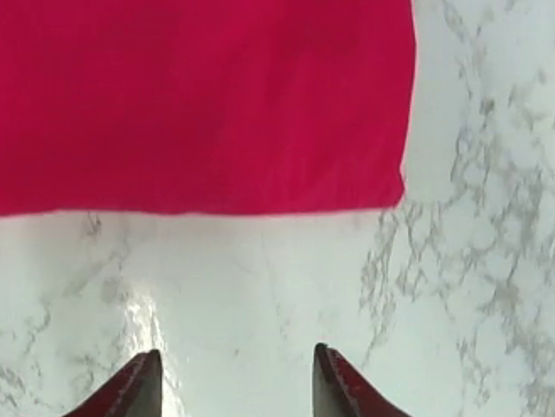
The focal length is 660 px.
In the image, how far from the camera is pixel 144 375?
12.3 centimetres

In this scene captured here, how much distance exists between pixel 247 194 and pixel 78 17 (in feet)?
0.35

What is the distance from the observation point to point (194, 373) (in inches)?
12.19

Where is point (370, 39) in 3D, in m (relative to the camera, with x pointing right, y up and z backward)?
(0.045, 0.081, -0.337)

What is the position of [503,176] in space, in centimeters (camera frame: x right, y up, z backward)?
(13.5, 1.8, -40.8)

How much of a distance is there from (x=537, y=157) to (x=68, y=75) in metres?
0.28

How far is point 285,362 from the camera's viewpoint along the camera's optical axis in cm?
33.1

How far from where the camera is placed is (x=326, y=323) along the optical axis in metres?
0.34

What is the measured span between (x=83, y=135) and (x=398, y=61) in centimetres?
15.6

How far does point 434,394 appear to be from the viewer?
1.214 feet

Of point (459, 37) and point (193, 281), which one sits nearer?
point (193, 281)

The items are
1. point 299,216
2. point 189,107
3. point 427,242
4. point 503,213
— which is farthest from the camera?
point 503,213

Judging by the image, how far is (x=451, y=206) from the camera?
38.8 cm

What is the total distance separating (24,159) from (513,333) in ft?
0.97

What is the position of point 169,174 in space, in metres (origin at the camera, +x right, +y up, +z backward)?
(-0.049, 0.015, -0.302)

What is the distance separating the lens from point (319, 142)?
329mm

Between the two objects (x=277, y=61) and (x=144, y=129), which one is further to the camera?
(x=277, y=61)

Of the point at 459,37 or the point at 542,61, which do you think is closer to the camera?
the point at 459,37

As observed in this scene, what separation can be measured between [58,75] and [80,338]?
11.5 centimetres

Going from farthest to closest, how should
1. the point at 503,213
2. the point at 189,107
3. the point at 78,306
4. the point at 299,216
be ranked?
the point at 503,213
the point at 299,216
the point at 189,107
the point at 78,306

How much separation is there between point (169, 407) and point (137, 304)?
51 millimetres

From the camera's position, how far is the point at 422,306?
37.2 cm

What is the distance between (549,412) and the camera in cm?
40.8
